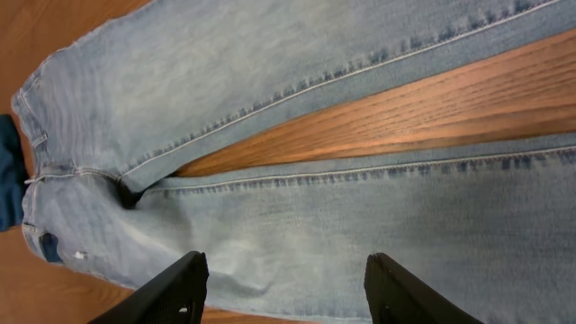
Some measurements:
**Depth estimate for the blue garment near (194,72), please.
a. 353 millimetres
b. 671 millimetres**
a

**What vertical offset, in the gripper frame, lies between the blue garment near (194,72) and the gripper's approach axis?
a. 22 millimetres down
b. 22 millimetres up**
b

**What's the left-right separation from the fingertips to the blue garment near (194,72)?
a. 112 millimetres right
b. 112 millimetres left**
b

